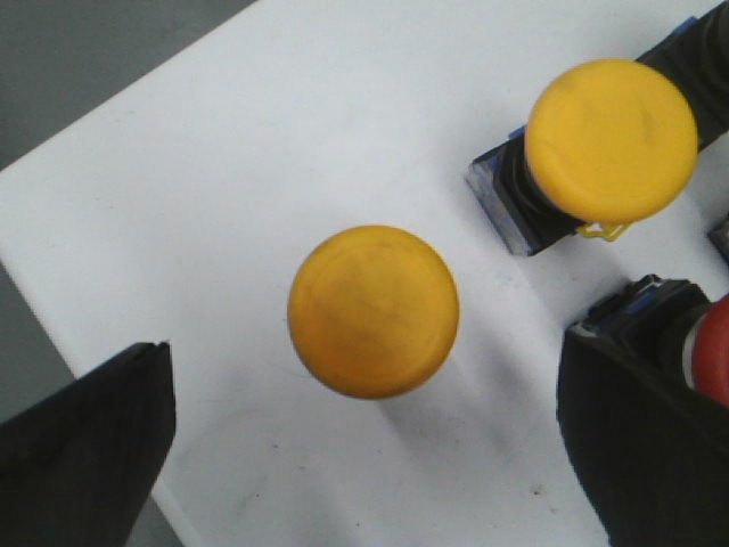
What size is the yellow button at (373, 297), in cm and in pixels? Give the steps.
Real size ≈ 3.7 cm
Opposite edges: (373, 226), (373, 398)
Size in the image = 398 - 226 = 172 px
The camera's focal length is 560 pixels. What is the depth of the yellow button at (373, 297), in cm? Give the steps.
Depth = focal length × real size / size in the image = 560 × 3.7 / 172 = 12.0 cm
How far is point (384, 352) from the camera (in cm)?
12.0
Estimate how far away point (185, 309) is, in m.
0.195
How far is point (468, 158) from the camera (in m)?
0.202
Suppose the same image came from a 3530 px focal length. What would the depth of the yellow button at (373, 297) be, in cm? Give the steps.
Depth = focal length × real size / size in the image = 3530 × 3.7 / 172 = 75.9 cm
